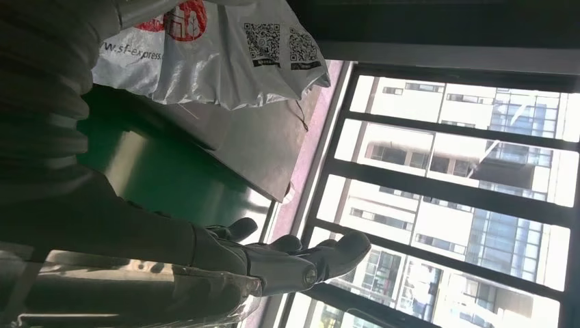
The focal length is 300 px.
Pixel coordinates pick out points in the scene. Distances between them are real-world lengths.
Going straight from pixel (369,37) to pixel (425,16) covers 55 mm.
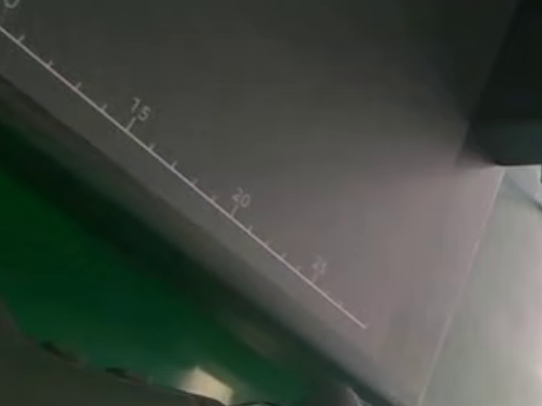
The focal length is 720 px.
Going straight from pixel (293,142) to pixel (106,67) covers 78 mm.
